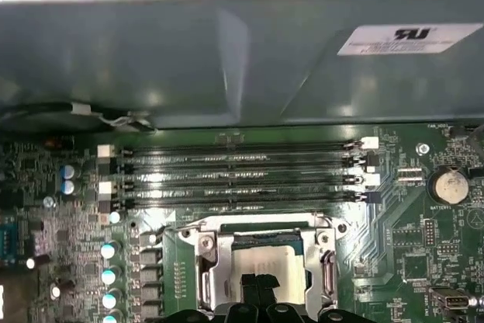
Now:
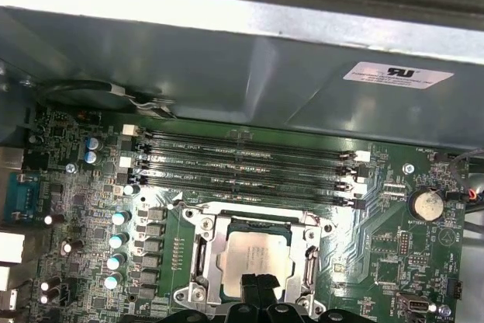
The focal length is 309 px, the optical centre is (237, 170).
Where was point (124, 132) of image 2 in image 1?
[99, 154]
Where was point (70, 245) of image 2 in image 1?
[58, 288]
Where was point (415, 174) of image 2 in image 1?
[431, 154]
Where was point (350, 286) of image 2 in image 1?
[376, 289]
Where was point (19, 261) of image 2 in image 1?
[1, 316]
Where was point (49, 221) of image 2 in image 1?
[31, 264]
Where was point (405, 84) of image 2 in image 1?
[417, 49]
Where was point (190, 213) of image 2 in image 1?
[187, 232]
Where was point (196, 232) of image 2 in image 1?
[196, 253]
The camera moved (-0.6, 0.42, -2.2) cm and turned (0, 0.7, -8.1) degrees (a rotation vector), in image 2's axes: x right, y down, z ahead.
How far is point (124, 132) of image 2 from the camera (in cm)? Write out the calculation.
In image 1: (99, 154)
Lens distortion: small
Without the rotation = (99, 154) rotated by (0, -0.7, 8.1) degrees = (98, 134)
Disparity in x = 98 - 124 = -26 px
Pixels from centre = 98 - 237 = -139 px
Depth = (focal length * move right - pixels from centre * move ahead) / disparity = (309 * (-0.6) - (-139) * (-2.2)) / (-26) = (-185.4 - 305.8) / (-26) = -491.2 / (-26) = 18.9 cm
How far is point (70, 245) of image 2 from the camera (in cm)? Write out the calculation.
In image 1: (58, 288)
Lens distortion: small
Without the rotation = (58, 288) rotated by (0, -0.7, 8.1) degrees = (38, 262)
Disparity in x = 38 - 70 = -32 px
Pixels from centre = 38 - 237 = -199 px
Depth = (focal length * move right - pixels from centre * move ahead) / disparity = (309 * (-0.6) - (-199) * (-2.2)) / (-32) = (-185.4 - 437.8) / (-32) = -623.2 / (-32) = 19.5 cm
